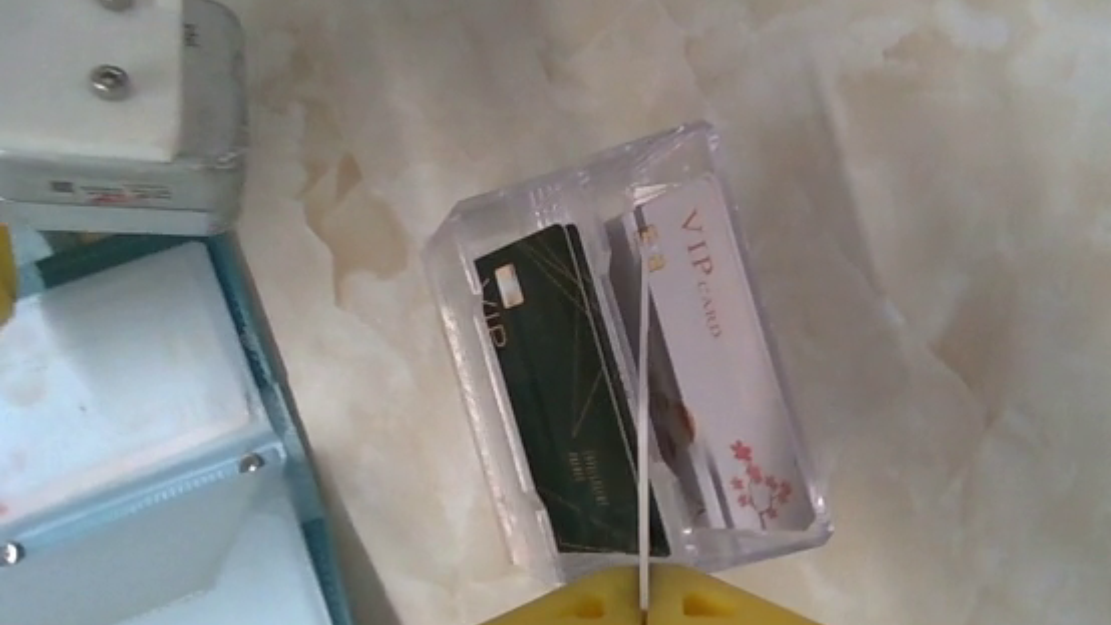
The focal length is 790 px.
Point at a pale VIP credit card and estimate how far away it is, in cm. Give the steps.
Pixel: (728, 421)
Opposite edges: (656, 200), (754, 528)
Size in pixels = √((754 - 656)² + (528 - 200)²) = 342 px
Actual size ≈ 8.3 cm
Depth = focal length · actual size / size in pixels = 790 · 8.3 / 342 = 19.2 cm
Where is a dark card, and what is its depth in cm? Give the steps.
Pixel: (546, 323)
Opposite edges: (521, 238), (610, 550)
Size in pixels = √((610 - 521)² + (550 - 238)²) = 324 px
Actual size ≈ 8.4 cm
Depth = focal length · actual size / size in pixels = 790 · 8.4 / 324 = 20.5 cm
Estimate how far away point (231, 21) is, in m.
0.147
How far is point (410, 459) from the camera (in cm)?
23.9
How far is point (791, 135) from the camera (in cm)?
24.9
